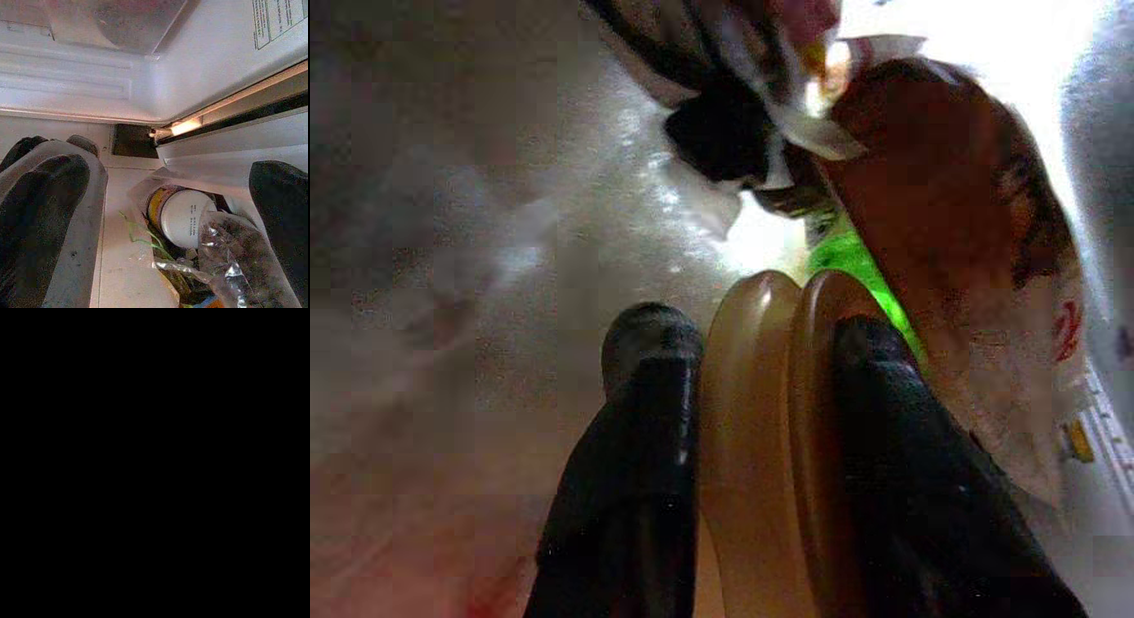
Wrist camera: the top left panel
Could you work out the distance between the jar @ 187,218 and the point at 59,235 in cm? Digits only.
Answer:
30.4
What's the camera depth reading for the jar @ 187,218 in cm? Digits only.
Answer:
37.0
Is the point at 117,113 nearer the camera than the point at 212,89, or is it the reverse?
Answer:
point at 212,89
